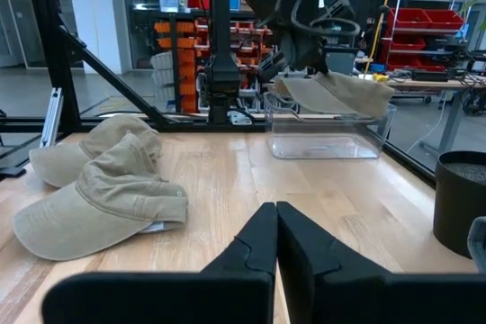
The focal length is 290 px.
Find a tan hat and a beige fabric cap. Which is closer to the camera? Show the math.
Tan hat: at (58, 161), depth ≈ 45.7 cm
Beige fabric cap: at (335, 93), depth ≈ 53.7 cm
Compare the depths: 45.7 < 53.7
Closer: tan hat
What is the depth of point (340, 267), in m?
0.061
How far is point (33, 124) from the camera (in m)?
0.699
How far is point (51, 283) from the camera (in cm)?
28.4
